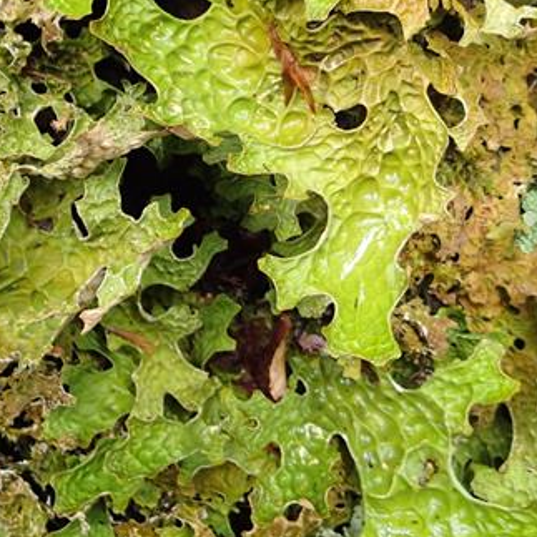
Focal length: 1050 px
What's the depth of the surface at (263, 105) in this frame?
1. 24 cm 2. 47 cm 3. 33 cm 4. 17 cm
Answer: 1.
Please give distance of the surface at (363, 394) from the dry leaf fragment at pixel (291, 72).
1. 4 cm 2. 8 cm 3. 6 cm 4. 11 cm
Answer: 2.
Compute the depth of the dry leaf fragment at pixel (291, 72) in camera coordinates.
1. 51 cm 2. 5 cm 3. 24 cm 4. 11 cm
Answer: 3.
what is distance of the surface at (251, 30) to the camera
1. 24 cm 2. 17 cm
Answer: 1.
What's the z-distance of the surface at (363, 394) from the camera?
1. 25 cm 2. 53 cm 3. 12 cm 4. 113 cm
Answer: 1.
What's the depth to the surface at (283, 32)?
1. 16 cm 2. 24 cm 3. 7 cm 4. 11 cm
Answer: 2.
